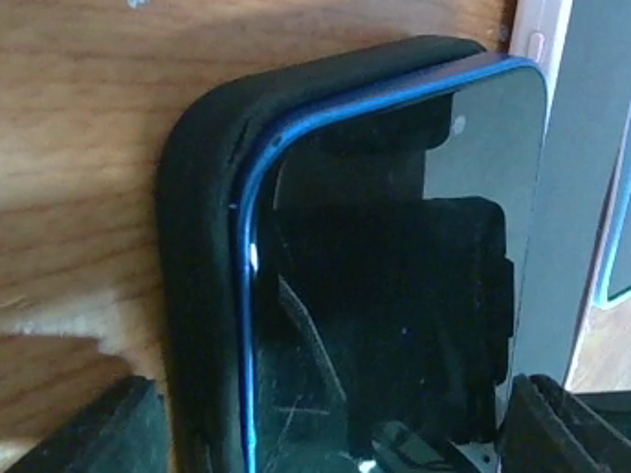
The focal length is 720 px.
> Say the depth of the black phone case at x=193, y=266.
3.5 inches
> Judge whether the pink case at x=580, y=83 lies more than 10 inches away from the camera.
no
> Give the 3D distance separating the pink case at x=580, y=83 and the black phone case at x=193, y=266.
4.7 inches
